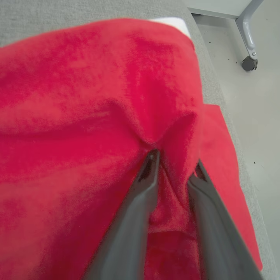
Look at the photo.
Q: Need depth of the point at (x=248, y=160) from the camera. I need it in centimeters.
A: 68.2 cm
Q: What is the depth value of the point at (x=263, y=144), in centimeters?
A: 71.9 cm
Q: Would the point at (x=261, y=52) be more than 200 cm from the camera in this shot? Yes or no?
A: no
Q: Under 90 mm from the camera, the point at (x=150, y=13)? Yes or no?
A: no
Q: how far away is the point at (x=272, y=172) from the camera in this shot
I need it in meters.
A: 0.690 m
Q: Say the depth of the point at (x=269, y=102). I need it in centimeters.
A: 79.4 cm
